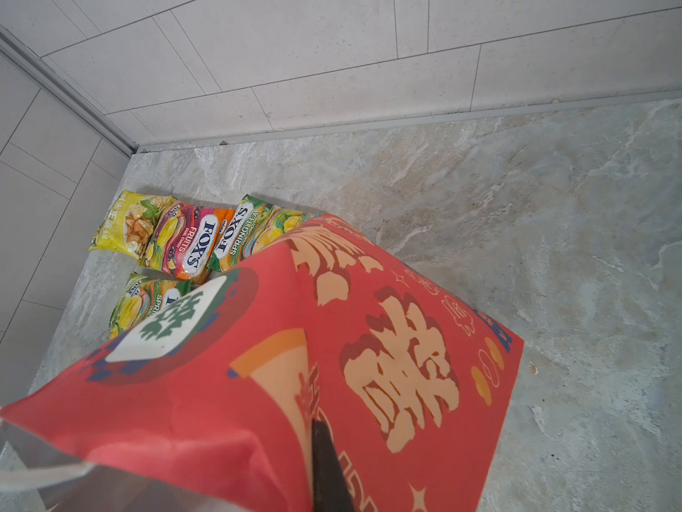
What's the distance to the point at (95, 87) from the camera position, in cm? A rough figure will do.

53 cm

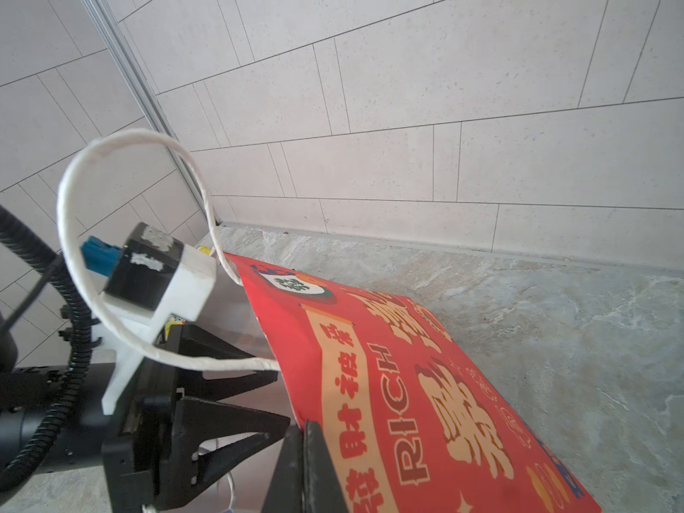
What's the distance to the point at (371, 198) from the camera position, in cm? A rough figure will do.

59 cm

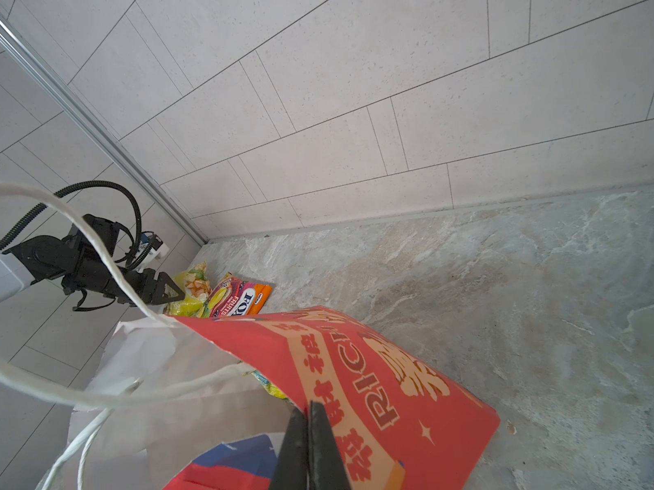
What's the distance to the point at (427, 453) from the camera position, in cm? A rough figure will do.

12 cm

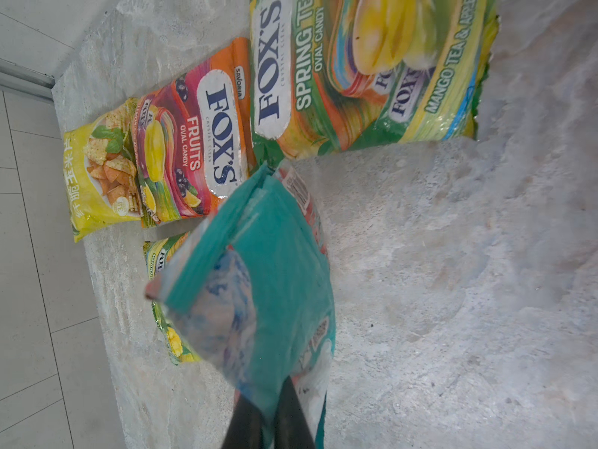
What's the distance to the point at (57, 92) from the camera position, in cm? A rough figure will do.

35 cm

